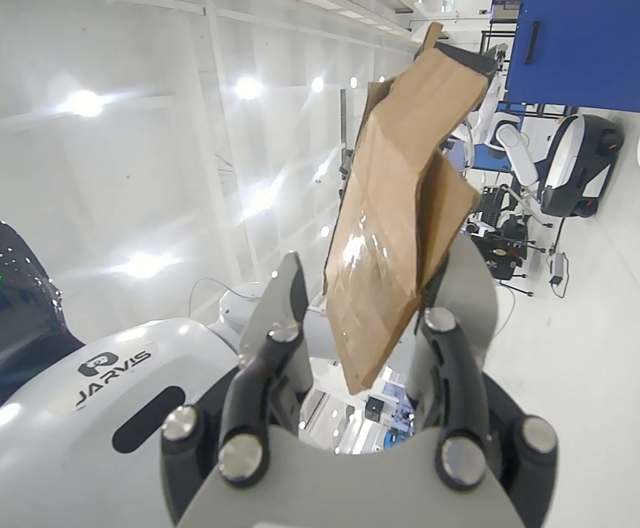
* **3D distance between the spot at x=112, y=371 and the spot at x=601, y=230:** 2282 mm
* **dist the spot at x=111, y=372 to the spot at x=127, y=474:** 95 mm
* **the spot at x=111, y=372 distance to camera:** 305 mm
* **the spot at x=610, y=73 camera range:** 932 mm
